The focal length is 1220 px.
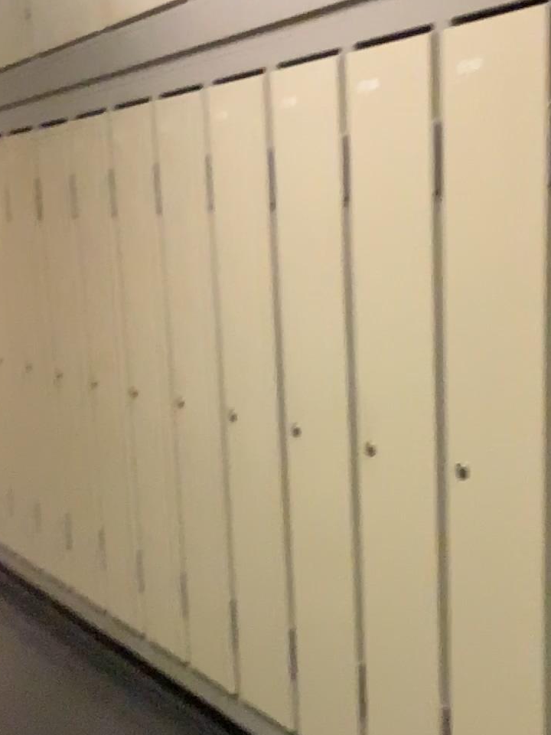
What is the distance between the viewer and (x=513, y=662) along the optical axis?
7.20 feet

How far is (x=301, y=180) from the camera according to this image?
8.98 ft

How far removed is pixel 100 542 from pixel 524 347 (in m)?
2.32

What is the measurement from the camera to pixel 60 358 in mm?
4280

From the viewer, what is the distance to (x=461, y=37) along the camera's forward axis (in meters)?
2.20

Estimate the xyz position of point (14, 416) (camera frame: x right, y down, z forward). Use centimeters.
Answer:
(-101, 19, 481)

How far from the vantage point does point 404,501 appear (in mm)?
2466

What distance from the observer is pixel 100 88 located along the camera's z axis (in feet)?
12.2

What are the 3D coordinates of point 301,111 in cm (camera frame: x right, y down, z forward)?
(6, -55, 272)

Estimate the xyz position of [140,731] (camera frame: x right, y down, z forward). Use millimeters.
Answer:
(-392, 1049, 3474)

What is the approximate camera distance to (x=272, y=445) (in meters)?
2.97

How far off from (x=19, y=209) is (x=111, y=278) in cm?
88

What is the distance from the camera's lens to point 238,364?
309 centimetres

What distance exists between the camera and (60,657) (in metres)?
4.16
